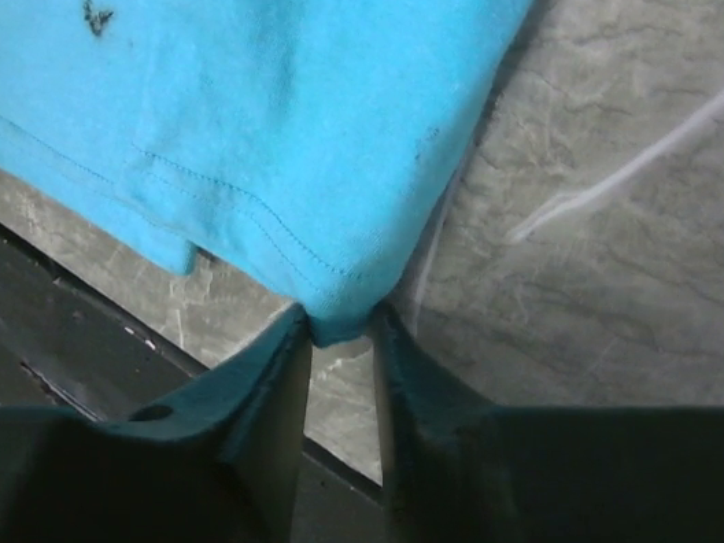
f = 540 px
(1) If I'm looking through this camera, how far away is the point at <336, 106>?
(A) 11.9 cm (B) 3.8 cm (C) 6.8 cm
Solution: A
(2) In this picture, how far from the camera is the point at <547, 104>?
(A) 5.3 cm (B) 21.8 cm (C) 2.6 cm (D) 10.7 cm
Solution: D
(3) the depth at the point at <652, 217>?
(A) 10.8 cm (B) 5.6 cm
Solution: A
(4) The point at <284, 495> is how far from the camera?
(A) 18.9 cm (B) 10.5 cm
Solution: B
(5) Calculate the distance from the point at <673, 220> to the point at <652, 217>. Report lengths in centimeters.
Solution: 0.4 cm
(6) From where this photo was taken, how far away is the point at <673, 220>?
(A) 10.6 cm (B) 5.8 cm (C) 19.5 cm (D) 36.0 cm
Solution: A
